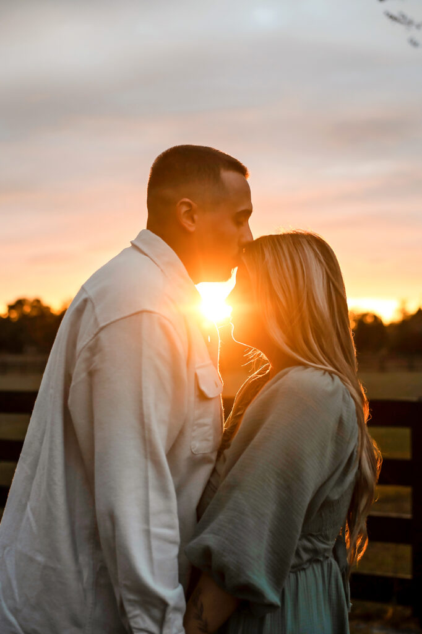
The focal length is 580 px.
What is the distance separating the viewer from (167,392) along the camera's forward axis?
1.69 m

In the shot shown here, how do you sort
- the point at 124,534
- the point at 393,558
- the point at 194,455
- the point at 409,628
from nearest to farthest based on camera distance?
the point at 124,534 < the point at 194,455 < the point at 409,628 < the point at 393,558

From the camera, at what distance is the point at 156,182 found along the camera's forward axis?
86.2 inches

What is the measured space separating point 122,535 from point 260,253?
44.5 inches

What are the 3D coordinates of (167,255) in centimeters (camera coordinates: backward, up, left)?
(-198, 21, 15)

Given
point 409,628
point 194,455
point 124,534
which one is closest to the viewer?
point 124,534

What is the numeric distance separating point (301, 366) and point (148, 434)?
60 cm

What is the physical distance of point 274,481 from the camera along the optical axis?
5.41 feet

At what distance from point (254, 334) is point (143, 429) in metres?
0.72

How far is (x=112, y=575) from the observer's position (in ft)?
5.17

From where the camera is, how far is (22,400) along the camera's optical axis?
5.20 m

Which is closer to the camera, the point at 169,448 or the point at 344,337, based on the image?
the point at 169,448

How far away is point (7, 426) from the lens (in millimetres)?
22250

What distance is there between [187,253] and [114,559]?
1.07 meters

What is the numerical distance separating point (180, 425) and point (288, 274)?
70 centimetres

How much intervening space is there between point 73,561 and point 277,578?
1.94 feet

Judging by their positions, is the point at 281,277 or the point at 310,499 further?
the point at 281,277

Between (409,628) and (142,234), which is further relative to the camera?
(409,628)

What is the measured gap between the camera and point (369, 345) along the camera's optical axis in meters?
50.1

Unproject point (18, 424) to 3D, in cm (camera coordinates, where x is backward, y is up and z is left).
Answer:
(-1972, -366, 654)

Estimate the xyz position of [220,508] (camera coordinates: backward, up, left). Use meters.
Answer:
(-1.68, -0.55, -0.03)

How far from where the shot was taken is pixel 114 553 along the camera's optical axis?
1.56 meters

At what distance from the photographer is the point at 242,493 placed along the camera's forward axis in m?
1.65
